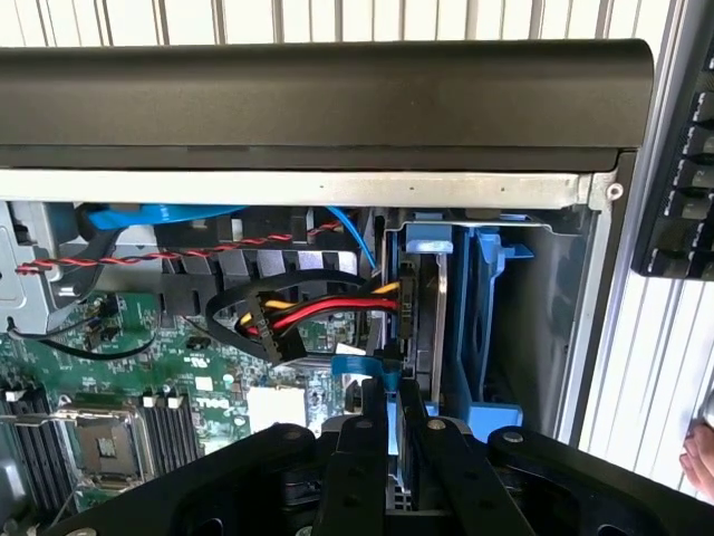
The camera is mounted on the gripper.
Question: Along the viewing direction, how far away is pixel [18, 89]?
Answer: 13.8 centimeters or so.

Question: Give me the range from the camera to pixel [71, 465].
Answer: Roughly 38.9 centimeters.

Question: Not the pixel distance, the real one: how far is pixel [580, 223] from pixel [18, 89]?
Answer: Roughly 18.9 centimeters.

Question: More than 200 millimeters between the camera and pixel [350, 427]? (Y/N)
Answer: N.

